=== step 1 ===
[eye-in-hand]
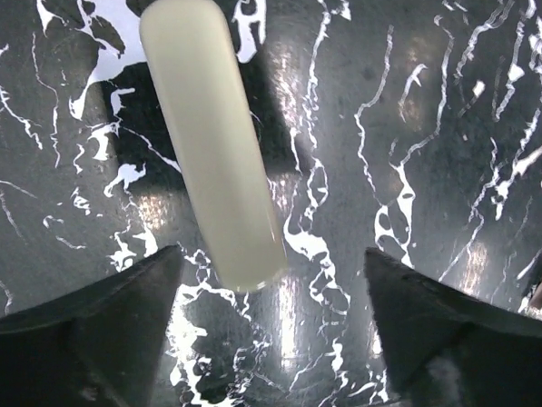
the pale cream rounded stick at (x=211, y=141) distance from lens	11.7 centimetres
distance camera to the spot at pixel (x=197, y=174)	11.9 centimetres
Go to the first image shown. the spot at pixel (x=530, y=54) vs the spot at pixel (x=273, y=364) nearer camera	the spot at pixel (x=530, y=54)
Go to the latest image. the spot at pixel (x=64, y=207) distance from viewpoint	16.6 centimetres
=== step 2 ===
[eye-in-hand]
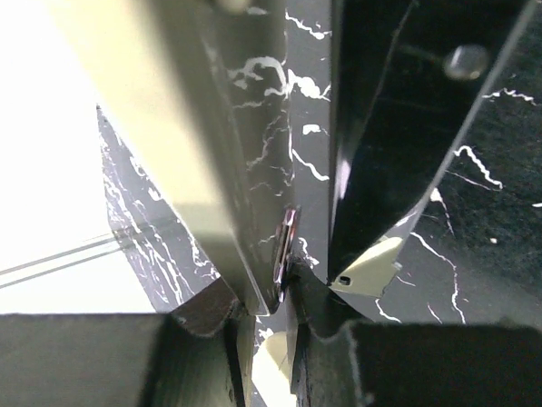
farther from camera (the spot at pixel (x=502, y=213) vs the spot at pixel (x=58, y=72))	the spot at pixel (x=58, y=72)
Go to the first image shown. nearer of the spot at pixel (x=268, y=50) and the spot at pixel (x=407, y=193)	the spot at pixel (x=268, y=50)
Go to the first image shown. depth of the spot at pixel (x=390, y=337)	11.5 centimetres
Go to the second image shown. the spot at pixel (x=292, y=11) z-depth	16.6 centimetres
